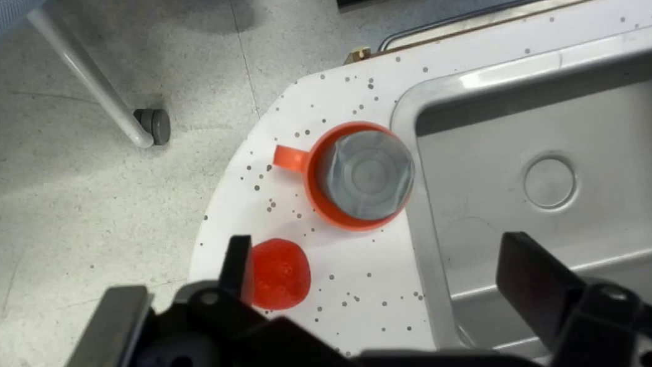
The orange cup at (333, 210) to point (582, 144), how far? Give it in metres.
I get 0.225 m.

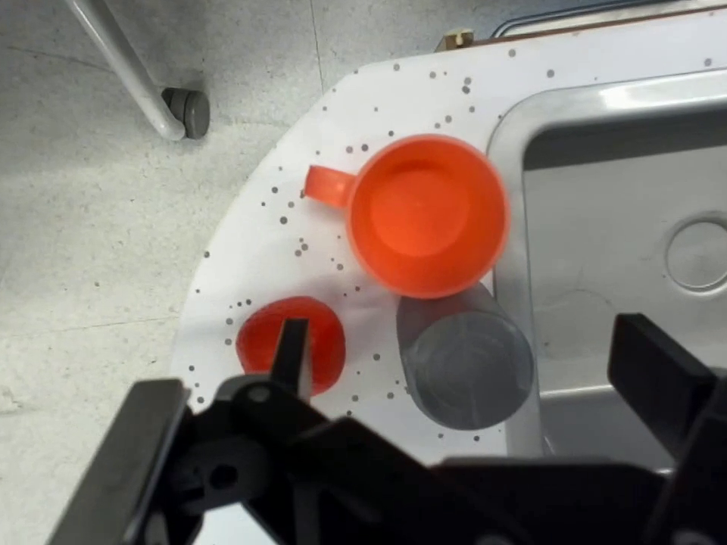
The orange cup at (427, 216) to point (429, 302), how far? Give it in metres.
I get 0.048 m.

